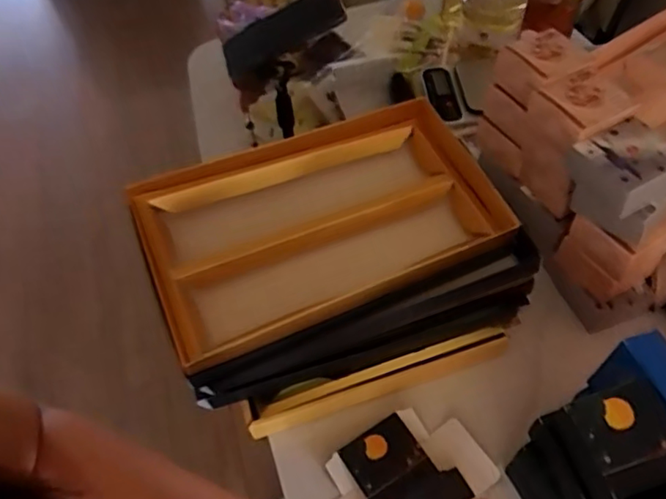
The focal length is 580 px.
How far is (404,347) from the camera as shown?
27.46 inches

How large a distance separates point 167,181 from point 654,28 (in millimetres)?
702

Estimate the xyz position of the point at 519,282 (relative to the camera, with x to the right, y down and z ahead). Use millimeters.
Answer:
(210, 38, 652)

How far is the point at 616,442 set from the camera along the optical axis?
1.622 feet

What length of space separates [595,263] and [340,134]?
1.126ft

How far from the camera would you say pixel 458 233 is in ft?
2.349

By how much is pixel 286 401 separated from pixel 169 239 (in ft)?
0.770

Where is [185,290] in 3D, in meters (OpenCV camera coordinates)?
(-0.160, 0.044, 0.636)

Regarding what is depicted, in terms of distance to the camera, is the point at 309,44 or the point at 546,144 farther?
the point at 309,44

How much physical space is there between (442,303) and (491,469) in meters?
0.199

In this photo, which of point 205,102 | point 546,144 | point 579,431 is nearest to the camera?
point 579,431

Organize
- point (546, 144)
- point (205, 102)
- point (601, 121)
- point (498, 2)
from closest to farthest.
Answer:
point (601, 121)
point (546, 144)
point (498, 2)
point (205, 102)

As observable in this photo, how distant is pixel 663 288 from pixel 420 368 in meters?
0.327

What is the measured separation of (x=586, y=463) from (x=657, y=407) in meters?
0.082

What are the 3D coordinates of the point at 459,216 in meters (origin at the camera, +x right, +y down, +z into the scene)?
(0.155, -0.041, 0.707)

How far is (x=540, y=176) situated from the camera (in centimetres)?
73.1

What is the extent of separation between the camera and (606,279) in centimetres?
69.0

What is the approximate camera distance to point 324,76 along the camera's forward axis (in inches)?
37.93

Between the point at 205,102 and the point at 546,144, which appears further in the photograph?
the point at 205,102

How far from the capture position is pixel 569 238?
0.718 meters

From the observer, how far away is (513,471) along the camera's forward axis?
2.101 ft

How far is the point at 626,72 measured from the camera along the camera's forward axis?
813 mm

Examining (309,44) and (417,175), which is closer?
(417,175)
